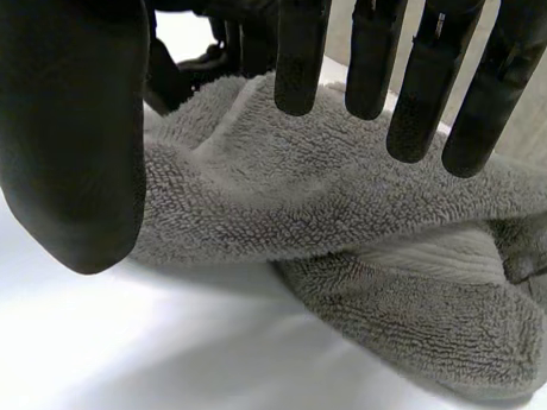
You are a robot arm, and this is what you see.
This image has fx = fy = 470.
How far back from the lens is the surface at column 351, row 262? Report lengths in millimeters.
The depth is 291 mm.
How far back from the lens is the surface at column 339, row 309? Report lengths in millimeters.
The depth is 297 mm.
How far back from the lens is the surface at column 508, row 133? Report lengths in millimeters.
The depth is 670 mm.
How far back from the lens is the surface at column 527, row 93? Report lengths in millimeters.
The depth is 646 mm.
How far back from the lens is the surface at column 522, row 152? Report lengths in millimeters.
The depth is 659 mm.
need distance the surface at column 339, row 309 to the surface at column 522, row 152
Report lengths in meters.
Around 0.502 m.
